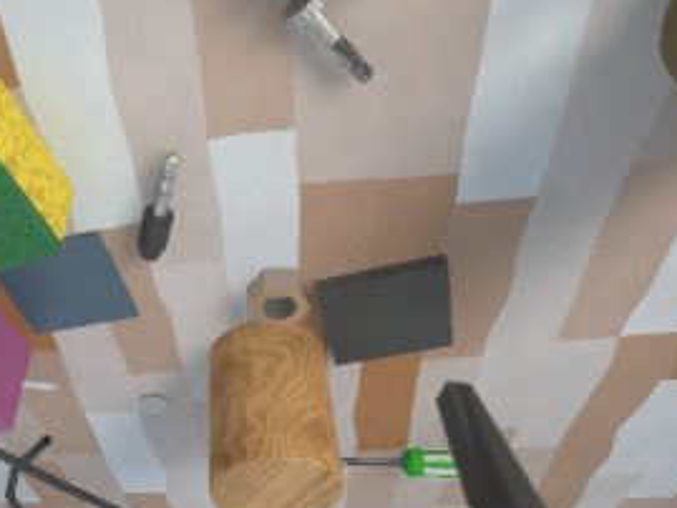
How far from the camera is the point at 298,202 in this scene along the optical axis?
0.28m

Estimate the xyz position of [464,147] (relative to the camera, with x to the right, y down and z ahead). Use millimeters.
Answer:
(45, -40, 272)

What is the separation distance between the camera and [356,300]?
31.3 centimetres

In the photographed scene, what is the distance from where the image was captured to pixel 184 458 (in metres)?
0.41

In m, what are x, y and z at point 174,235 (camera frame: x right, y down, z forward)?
(-0.073, -0.008, 0.279)

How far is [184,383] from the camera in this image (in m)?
0.35

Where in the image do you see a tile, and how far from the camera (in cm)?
(71,287), 28.8 cm

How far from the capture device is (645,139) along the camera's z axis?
11.17 inches

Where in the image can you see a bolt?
(325, 26)

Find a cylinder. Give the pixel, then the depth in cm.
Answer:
[273,423], 27.9 cm

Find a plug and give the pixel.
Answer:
(159, 212)

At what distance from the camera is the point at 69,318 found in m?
0.30

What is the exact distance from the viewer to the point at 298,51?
23.2 centimetres

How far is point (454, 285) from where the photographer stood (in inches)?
12.83

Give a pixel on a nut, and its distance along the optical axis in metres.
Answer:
(278, 308), 0.311 metres
